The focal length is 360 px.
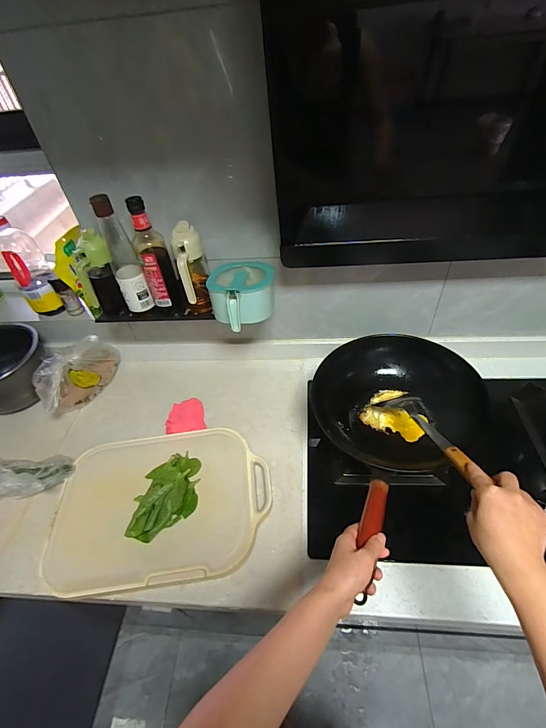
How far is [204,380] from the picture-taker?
0.96 metres

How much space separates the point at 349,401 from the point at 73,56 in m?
0.77

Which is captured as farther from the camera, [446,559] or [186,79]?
[446,559]

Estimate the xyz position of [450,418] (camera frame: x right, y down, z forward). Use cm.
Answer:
(34.1, 10.5, 68.2)

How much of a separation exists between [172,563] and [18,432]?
548 millimetres

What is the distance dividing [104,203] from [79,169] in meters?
0.09

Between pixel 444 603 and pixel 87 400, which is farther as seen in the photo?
pixel 87 400

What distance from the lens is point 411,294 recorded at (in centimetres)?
82.1

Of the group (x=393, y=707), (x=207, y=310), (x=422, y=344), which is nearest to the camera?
(x=422, y=344)

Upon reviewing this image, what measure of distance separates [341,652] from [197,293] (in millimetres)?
1161

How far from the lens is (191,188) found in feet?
2.32

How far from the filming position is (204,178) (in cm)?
68.9

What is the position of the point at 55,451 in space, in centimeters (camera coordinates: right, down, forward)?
(-52.6, 21.2, 85.8)

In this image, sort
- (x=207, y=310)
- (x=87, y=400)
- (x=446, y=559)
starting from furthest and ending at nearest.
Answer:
(x=87, y=400)
(x=207, y=310)
(x=446, y=559)

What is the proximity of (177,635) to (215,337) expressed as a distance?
1.02 m

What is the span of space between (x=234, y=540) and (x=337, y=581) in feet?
0.96

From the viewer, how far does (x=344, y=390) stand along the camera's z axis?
2.487 ft

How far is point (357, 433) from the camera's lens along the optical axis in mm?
738

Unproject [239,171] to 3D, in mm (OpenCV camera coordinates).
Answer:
(-63, -363, 670)

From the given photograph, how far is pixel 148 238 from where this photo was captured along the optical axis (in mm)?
718

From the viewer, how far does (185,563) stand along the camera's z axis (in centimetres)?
64.2

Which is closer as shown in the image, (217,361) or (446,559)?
(446,559)

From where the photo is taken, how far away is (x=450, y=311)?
2.773 ft
